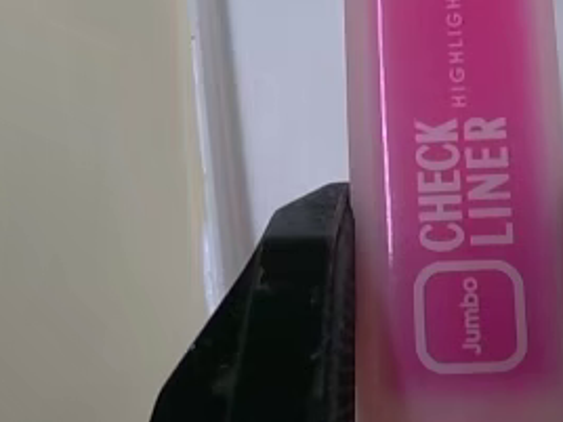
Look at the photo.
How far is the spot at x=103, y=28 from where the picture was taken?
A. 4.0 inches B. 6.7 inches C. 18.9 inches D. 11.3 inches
B
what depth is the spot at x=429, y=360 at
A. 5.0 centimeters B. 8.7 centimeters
B
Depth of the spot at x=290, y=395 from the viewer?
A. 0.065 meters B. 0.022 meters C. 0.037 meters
A
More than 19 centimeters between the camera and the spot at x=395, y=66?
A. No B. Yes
A
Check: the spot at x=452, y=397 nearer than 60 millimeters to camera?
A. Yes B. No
B
